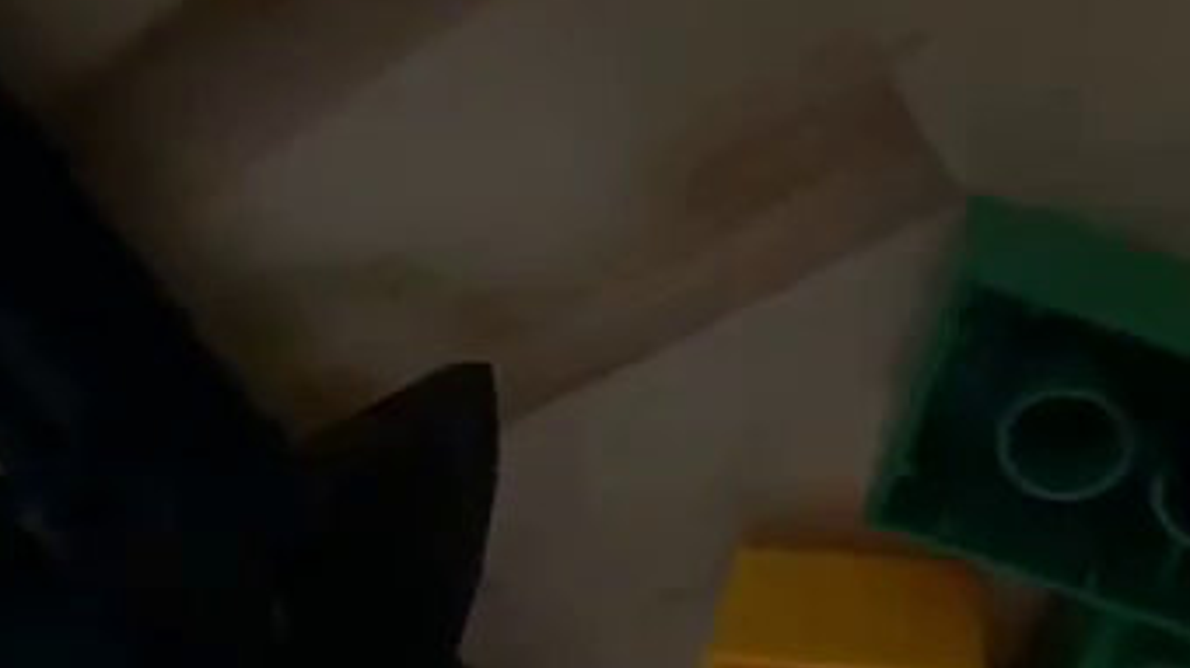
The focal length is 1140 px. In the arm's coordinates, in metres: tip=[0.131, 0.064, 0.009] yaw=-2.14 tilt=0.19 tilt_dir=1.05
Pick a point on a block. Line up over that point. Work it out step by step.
Block: at (848, 645)
Going straight down, the gripper lands at: (877, 315)
Offset right in the picture ≈ -0.001 m
Offset up in the picture ≈ -0.034 m
Picture right, in the arm's axes = (cos(yaw), sin(yaw)) = (cos(-2.14), sin(-2.14)) = (-0.539, -0.842)
Picture up, in the arm's axes = (-sin(yaw), cos(yaw)) = (0.842, -0.539)
Move = offset right * picture right + offset up * picture up = -0.001 * (-0.539, -0.842) + (-0.034) * (0.842, -0.539) = (-0.028, 0.019) m
Target = tip + move = (0.131, 0.064) + (-0.028, 0.019) = (0.103, 0.083) m
Length of the move = sqrt((-0.028)^2 + 0.019^2) = 0.034 m
Lined up before the move (within 0.02 m)? 0.034 >= 0.02, so no
